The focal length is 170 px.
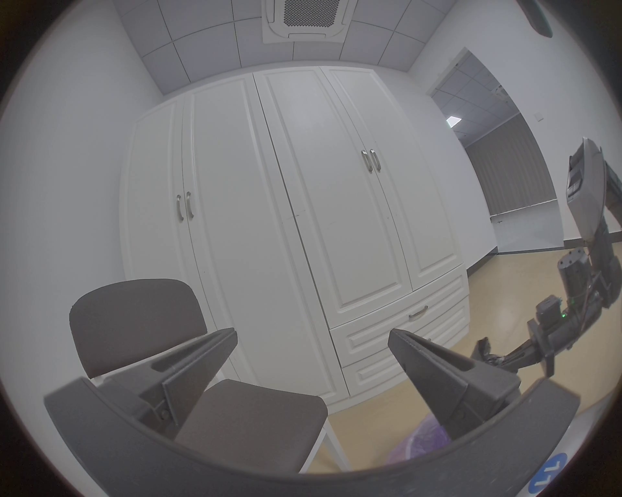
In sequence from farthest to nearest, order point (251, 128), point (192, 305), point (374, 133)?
point (374, 133) → point (251, 128) → point (192, 305)

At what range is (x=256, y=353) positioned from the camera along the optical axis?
0.55m

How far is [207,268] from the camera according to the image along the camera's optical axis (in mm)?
548

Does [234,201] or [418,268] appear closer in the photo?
[234,201]

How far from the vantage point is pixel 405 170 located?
0.69 metres

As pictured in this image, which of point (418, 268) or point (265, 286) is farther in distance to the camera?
point (418, 268)

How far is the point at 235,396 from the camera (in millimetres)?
323

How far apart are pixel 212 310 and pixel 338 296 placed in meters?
0.47

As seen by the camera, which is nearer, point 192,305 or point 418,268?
point 192,305

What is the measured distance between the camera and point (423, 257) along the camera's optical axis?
672 millimetres

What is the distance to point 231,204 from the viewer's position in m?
0.58

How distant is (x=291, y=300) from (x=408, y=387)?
703mm

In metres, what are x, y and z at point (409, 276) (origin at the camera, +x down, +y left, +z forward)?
(0.116, -0.422, 0.655)

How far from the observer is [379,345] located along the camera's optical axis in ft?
2.00

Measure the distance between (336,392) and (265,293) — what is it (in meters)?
0.53

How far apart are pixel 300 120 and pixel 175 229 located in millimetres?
701

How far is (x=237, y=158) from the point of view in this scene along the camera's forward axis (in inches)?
23.28

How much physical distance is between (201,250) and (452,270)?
1.13m

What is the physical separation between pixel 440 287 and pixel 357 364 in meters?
0.52

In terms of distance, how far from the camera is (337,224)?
2.053 feet

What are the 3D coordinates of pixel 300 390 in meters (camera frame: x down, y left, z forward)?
(0.570, 0.045, 0.556)

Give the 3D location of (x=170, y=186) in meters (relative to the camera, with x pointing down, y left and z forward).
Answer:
(-0.264, 0.583, 0.545)

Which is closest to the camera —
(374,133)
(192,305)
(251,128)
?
(192,305)
